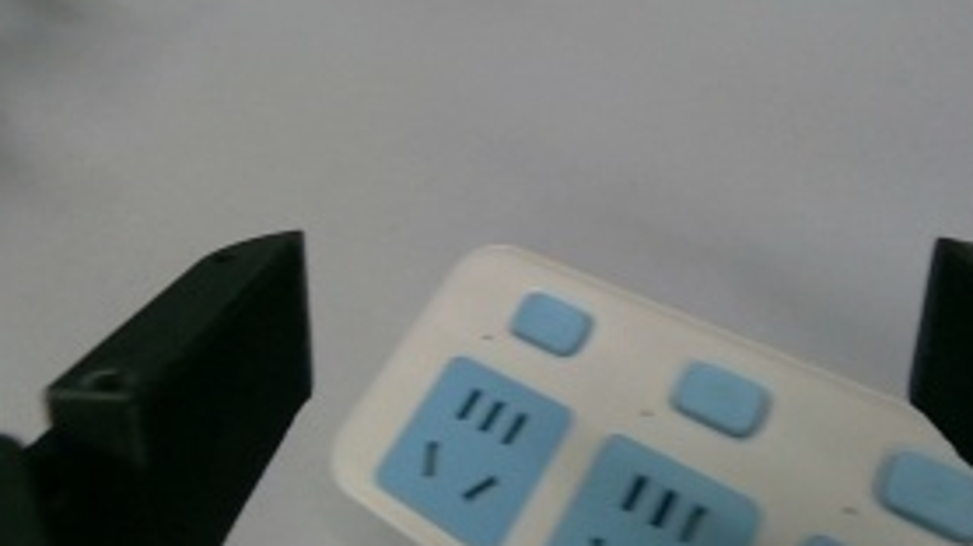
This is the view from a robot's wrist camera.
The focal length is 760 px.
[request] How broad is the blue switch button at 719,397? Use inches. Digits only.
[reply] 0.5
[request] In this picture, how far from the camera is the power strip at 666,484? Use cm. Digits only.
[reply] 14.9
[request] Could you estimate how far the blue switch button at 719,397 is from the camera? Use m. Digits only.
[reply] 0.156
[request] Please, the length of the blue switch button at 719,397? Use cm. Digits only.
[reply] 1.8
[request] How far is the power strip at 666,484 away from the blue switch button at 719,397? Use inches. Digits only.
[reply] 0.8
